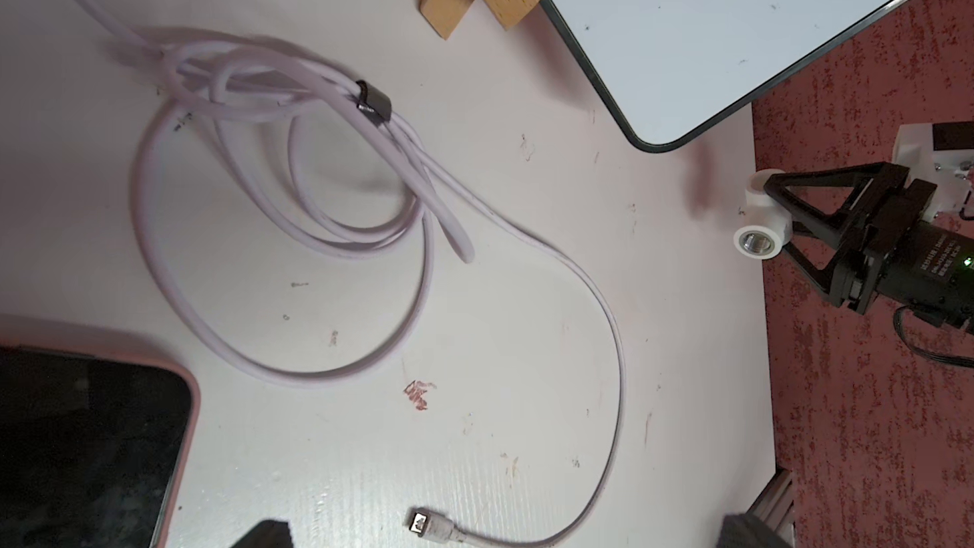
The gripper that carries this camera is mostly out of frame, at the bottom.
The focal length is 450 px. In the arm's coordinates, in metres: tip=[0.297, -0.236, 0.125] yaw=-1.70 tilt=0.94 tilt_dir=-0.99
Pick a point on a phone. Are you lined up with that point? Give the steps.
Phone: at (27, 448)
Spot straight below the gripper: (291, 441)
Gap right in the picture ≈ -0.072 m
Gap up in the picture ≈ 0.012 m
Picture right, in the arm's axes = (cos(yaw), sin(yaw)) = (cos(-1.70), sin(-1.70)) = (-0.129, -0.992)
Picture up, in the arm's axes = (-sin(yaw), cos(yaw)) = (0.992, -0.129)
Move = gap right × picture right + gap up × picture up = -0.072 × (-0.129, -0.992) + 0.012 × (0.992, -0.129) = (0.021, 0.070) m
Goal = tip + move = (0.297, -0.236) + (0.021, 0.070) = (0.318, -0.166) m
Distance to move = √(0.021² + 0.070²) = 0.073 m
Lined up (within 0.02 m)? 0.073 ≥ 0.02, so no
